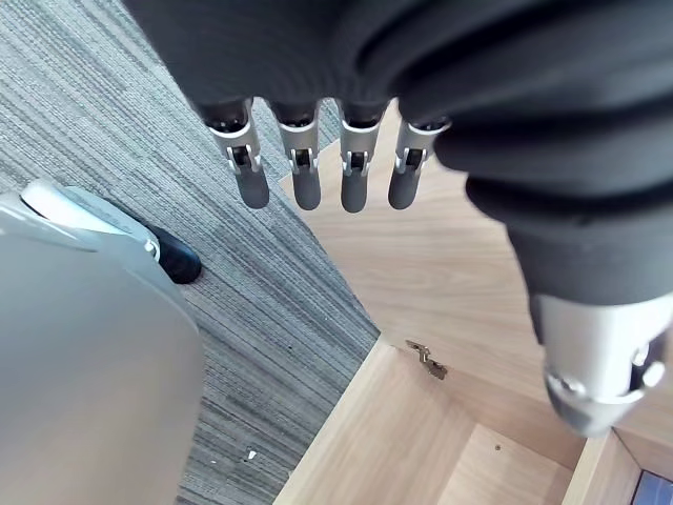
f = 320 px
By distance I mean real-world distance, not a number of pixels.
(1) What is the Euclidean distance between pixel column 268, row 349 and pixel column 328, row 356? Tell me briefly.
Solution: Best guess: 13.8 centimeters.
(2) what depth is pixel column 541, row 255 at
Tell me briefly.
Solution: 4.7 centimeters or so.
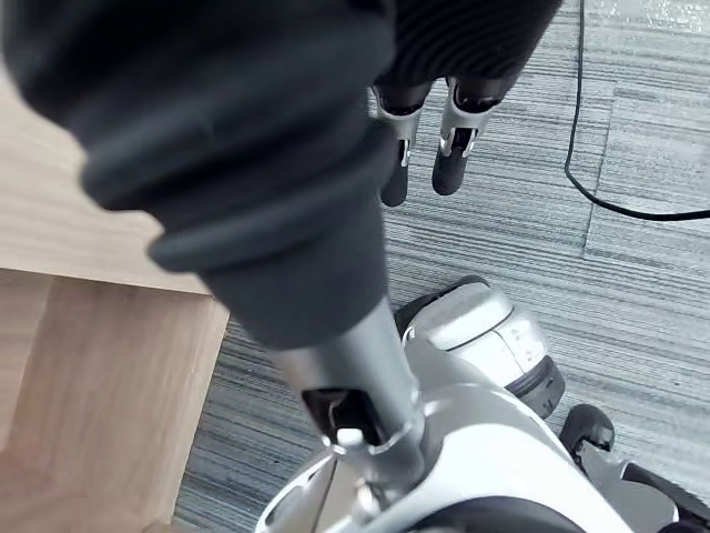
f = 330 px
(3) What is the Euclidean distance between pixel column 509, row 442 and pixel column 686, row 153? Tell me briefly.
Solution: Best guess: 71.8 centimeters.
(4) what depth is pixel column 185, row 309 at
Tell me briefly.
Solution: 61.0 centimeters or so.
